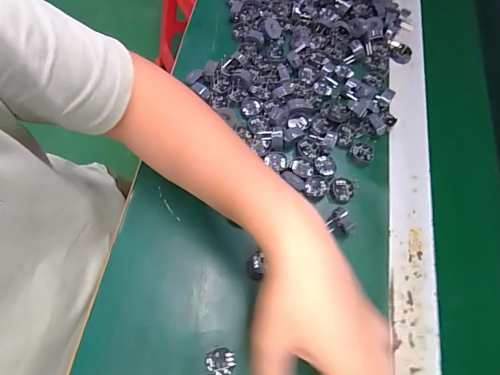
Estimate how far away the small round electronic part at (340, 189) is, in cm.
43.2
